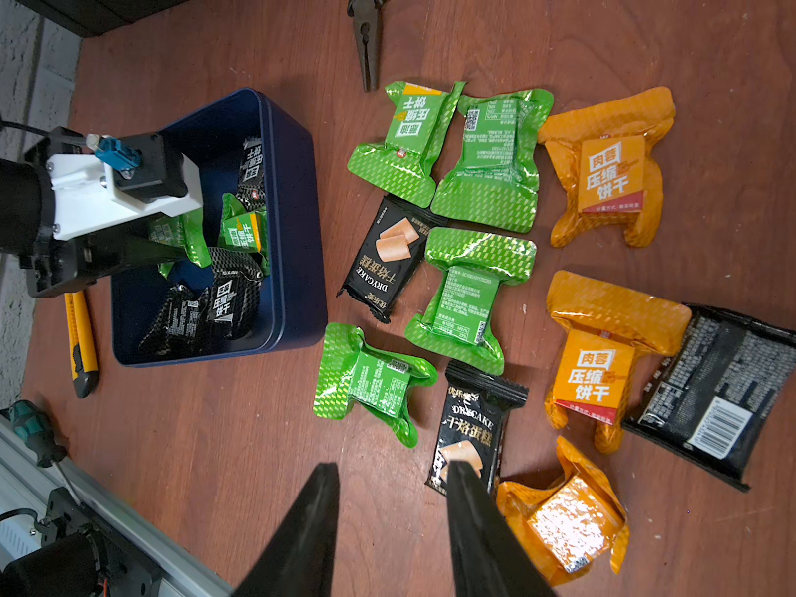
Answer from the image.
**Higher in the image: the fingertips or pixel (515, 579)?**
the fingertips

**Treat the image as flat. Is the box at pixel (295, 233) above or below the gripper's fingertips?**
above

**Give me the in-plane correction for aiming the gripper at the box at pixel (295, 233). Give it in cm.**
7.9 centimeters to the left; 1.5 centimeters up

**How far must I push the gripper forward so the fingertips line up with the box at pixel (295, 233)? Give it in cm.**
17.9 centimeters

